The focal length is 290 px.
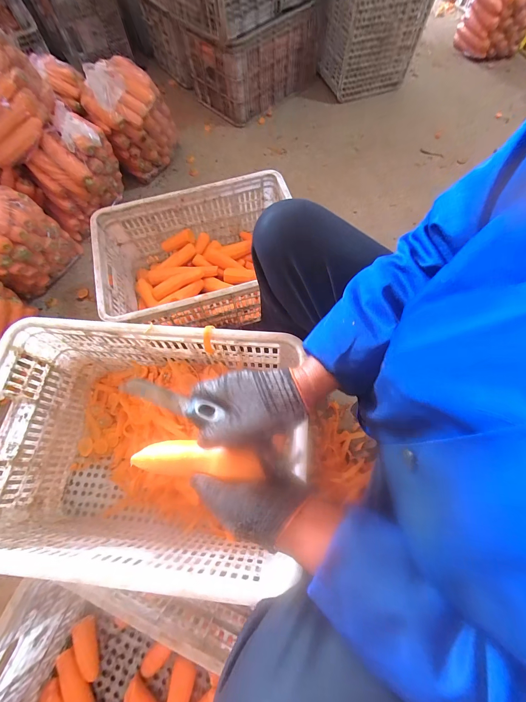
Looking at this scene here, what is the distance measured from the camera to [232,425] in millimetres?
286

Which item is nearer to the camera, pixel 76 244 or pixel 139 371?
pixel 139 371

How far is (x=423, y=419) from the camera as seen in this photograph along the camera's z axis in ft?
0.792

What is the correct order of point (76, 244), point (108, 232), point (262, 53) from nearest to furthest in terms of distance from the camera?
point (108, 232) < point (76, 244) < point (262, 53)

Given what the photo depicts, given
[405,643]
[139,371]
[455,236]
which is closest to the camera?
[405,643]

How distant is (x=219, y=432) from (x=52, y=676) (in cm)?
80.8

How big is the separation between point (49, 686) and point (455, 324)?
101.4cm

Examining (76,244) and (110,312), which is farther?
(76,244)

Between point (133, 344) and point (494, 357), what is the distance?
633 mm

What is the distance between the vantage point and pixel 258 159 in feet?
4.199

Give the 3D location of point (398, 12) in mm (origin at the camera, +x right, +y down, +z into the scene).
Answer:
(544, -1361, 1159)

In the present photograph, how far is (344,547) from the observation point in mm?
263

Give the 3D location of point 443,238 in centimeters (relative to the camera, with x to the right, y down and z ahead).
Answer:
(17.8, -11.1, 28.4)

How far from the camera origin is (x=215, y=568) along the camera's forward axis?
0.472 metres

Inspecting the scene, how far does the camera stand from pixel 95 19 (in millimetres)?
1430

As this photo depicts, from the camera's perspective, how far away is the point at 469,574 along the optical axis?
0.192 m

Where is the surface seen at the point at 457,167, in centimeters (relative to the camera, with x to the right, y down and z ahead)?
(76.7, -72.3, 113.4)

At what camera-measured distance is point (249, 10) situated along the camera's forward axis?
3.755 feet

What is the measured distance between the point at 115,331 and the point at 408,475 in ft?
1.839

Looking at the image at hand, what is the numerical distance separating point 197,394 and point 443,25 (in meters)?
2.533

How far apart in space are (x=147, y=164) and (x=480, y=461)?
1.429 meters

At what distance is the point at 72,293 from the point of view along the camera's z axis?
1011 millimetres

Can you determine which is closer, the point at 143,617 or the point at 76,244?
the point at 143,617
